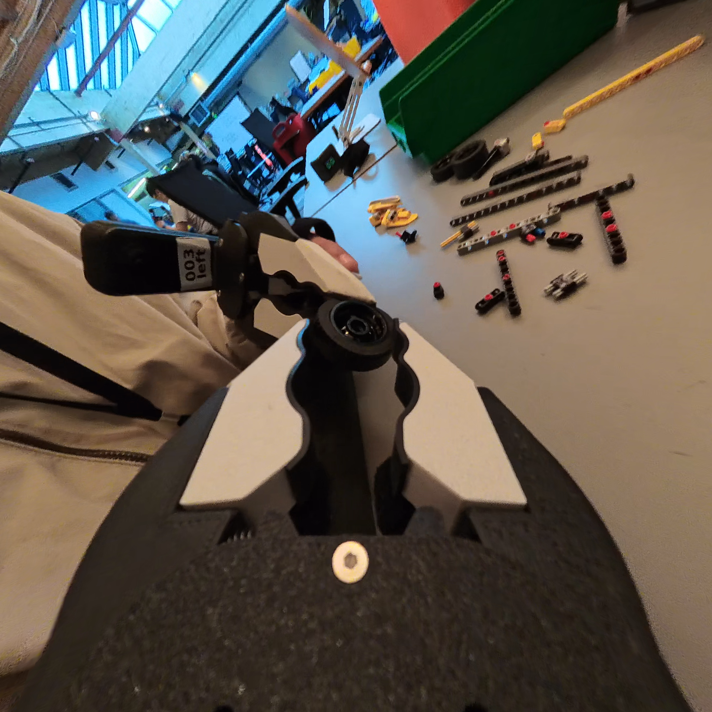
**Estimate the distance from the camera to the green bin seen at [501, 73]. Answer in inches. Return JSON.**
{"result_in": 15.7}

**Between the grey table seen at [577, 385] and the yellow beam seen at [632, 77], which is nearer the lens? Return JSON.**
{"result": "grey table"}

**what depth is pixel [142, 391] at
Answer in inches. Return JSON.**
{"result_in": 10.7}

